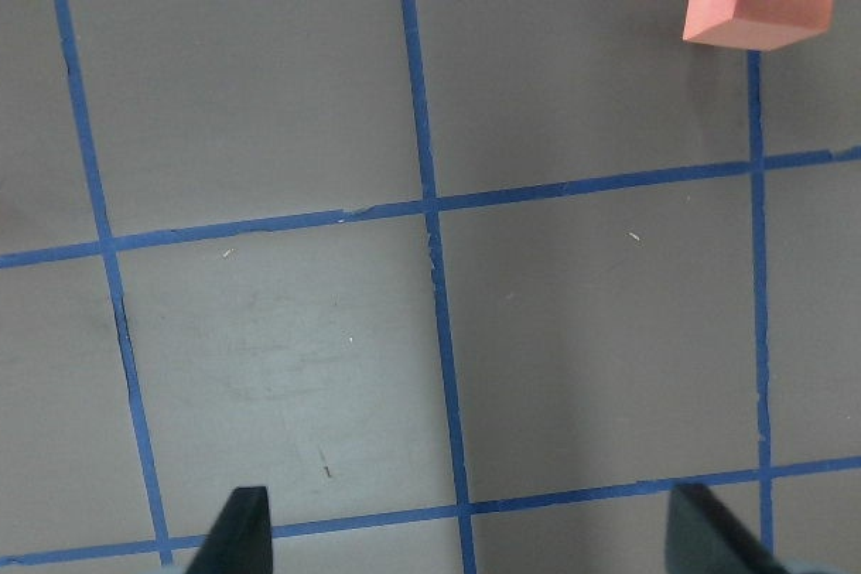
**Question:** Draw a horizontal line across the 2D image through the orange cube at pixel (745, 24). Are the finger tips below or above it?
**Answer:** below

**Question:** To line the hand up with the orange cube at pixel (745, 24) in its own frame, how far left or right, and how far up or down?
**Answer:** 7.1 in right, 6.9 in up

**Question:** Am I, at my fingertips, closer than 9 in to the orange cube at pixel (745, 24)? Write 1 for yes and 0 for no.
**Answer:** 0

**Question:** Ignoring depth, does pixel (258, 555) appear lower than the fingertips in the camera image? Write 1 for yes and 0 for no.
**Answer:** 1

